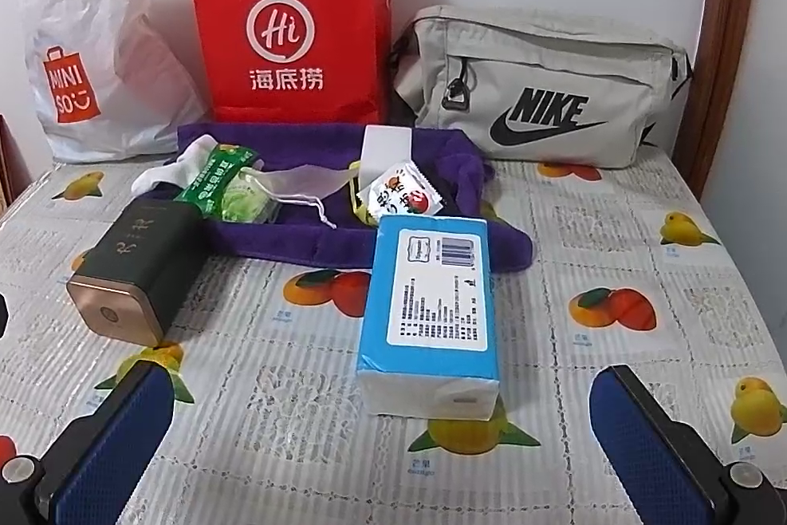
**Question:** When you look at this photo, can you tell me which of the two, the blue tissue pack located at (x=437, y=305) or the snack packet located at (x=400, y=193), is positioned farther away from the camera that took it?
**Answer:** The snack packet, I'd say.

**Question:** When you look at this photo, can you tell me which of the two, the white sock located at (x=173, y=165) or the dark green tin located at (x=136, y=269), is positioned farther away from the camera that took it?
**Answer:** The white sock, I'd say.

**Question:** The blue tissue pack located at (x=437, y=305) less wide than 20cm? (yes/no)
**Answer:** yes

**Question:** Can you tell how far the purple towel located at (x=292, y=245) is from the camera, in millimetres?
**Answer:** The camera is 434mm from the purple towel located at (x=292, y=245).

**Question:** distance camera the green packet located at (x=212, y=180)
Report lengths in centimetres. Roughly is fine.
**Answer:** It's about 48cm away.

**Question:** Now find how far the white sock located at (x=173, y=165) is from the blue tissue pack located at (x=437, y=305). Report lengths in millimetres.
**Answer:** The distance is about 327mm.

